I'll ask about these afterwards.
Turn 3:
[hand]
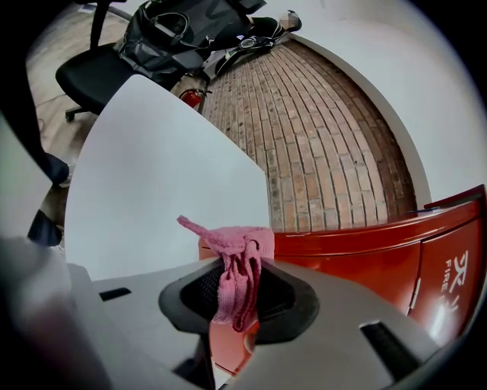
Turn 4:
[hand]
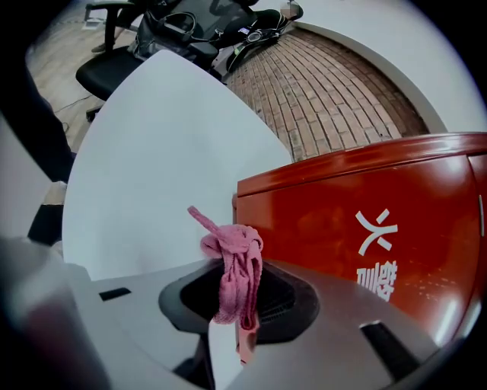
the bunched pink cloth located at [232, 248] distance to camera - 8.9 centimetres
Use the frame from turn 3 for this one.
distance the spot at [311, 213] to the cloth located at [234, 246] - 48.2 centimetres
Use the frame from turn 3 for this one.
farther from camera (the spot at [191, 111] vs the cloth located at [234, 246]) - the spot at [191, 111]
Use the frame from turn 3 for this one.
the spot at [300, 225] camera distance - 47.2 centimetres
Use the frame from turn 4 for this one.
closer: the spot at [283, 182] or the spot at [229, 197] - the spot at [283, 182]
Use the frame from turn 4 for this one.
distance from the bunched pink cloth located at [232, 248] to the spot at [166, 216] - 7.5 centimetres
